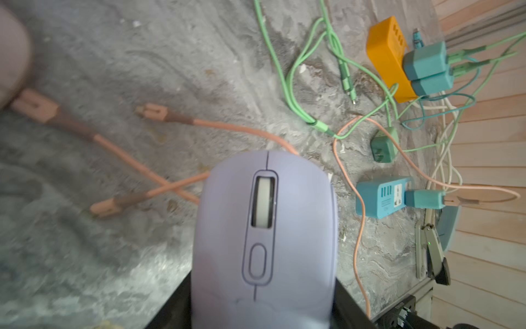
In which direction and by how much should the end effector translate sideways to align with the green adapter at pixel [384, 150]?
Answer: 199 millimeters to the right.
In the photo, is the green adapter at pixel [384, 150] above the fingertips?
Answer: Yes.
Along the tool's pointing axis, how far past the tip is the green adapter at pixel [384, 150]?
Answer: ~208 millimeters.
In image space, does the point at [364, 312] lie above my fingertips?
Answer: No.
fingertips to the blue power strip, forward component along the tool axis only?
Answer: ~162 millimeters.
